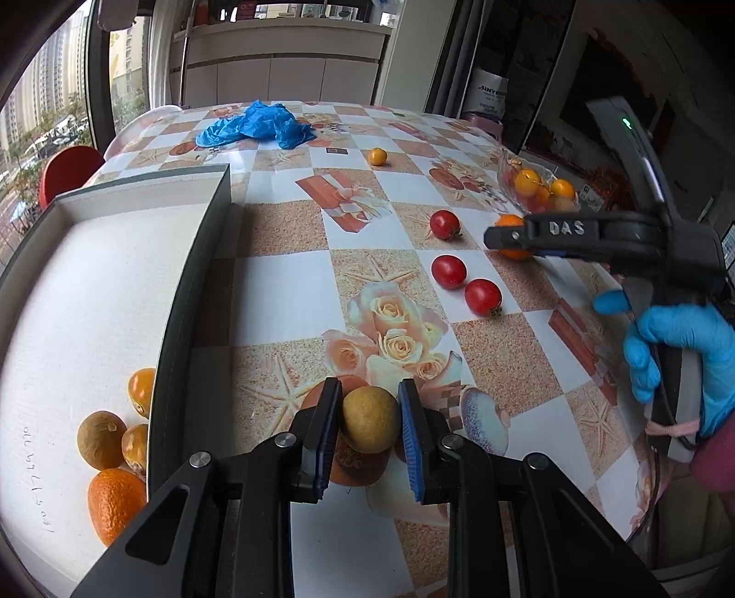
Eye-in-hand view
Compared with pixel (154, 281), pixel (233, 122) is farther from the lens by 0.151 m.
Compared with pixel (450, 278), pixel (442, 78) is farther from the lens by 0.931 m.
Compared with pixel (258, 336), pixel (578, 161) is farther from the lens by 1.965 m.
